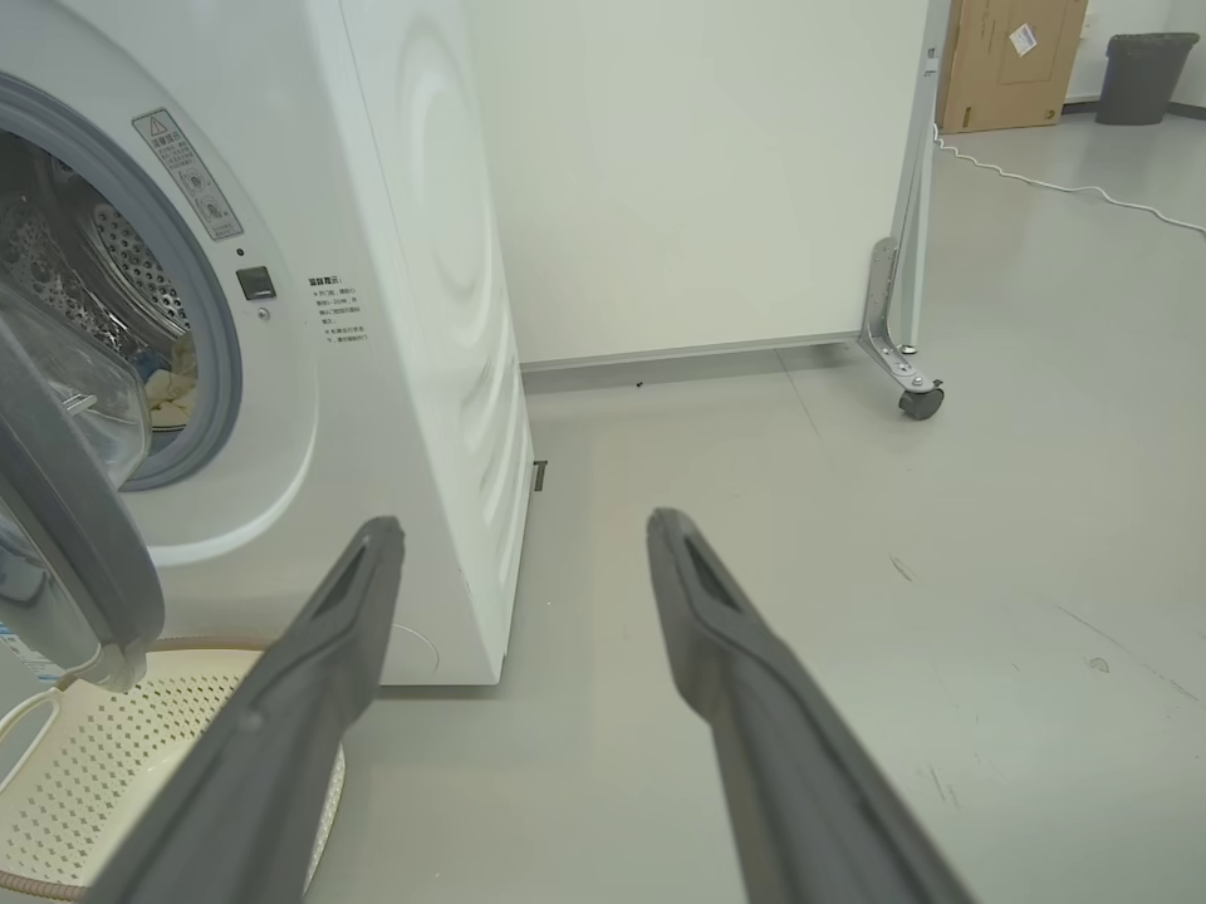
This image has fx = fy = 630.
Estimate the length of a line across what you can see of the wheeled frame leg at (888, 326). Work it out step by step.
Real size ≈ 27.0 cm
Edges: (869, 265), (918, 420)
Apparent size = √((918 − 869)² + (420 − 265)²) = 163 px
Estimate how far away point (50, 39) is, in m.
0.340
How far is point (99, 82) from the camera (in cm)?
35.4
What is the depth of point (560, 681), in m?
0.667
